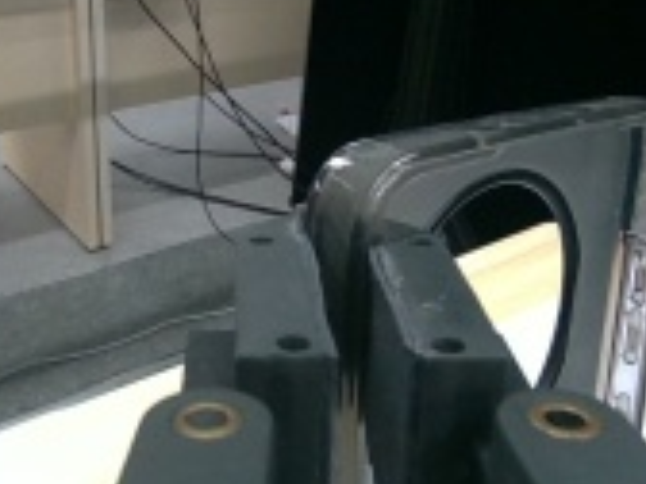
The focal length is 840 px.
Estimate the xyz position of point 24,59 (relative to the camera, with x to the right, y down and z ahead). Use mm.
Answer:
(-580, -354, 1570)

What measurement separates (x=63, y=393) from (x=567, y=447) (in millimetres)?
1501

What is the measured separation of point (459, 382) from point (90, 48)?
1664 millimetres

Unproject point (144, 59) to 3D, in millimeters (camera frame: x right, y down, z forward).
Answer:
(-376, -382, 1713)

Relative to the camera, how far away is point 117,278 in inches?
70.71

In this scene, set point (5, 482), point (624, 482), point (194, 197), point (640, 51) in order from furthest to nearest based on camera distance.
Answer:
point (194, 197), point (640, 51), point (5, 482), point (624, 482)

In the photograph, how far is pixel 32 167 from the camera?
6.639 ft

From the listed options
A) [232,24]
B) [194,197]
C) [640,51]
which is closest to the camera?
[640,51]

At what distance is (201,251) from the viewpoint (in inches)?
75.48

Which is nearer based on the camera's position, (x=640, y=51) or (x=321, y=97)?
(x=640, y=51)

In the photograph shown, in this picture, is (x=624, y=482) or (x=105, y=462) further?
(x=105, y=462)

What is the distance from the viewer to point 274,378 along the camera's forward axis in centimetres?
7.9

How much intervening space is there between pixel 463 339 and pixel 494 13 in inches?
57.13

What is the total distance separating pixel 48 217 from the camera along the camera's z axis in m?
2.004

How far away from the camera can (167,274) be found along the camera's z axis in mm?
1822

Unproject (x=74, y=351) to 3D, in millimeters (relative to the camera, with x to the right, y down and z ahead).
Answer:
(-478, 211, 1569)

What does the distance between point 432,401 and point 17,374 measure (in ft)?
5.091

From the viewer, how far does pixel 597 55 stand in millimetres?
1317

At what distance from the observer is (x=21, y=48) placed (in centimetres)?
155.4

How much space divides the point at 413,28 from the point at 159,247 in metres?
0.769

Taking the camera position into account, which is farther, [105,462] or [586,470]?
[105,462]

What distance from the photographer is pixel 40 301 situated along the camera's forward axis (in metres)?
1.698
